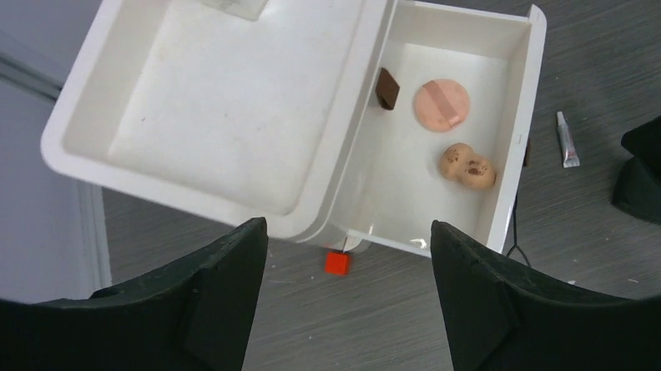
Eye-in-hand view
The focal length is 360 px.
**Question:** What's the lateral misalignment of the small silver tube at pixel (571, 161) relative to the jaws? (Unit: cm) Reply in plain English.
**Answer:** Just about 26.8cm to the right.

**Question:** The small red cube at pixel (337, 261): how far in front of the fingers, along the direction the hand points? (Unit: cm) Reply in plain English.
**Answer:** 12.7cm or so.

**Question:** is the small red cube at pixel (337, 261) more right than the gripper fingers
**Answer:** no

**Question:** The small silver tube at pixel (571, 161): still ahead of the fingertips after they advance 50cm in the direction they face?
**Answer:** no

